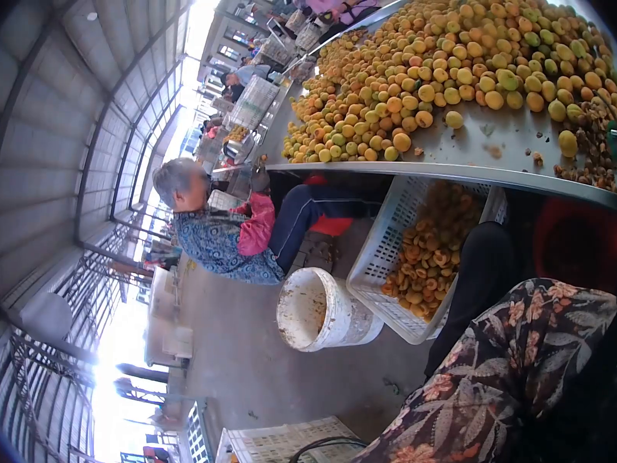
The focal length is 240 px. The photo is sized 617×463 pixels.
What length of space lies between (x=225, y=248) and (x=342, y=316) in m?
0.492

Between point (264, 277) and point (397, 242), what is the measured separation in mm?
569

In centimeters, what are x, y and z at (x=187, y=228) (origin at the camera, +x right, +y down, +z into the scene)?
(-45.7, -1.0, 82.0)

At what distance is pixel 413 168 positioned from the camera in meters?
0.545

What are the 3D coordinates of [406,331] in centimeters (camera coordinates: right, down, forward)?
(26.2, 26.9, 56.3)

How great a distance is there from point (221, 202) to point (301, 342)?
58.55 inches

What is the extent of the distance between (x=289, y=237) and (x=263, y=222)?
117mm

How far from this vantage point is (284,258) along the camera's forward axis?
990 millimetres

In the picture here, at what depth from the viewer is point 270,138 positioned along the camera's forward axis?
146.1 centimetres

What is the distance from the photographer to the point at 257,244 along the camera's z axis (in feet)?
2.974

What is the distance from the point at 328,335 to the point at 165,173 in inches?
32.32

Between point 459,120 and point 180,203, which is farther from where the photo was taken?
point 180,203

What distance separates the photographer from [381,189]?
3.273 ft

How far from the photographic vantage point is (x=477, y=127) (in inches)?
15.94

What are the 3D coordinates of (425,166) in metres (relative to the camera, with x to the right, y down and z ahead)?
(0.288, -0.159, 0.520)

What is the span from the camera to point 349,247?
1155 mm

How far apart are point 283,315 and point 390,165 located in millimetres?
702

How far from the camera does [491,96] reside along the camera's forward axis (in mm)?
347

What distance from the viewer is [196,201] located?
861 mm
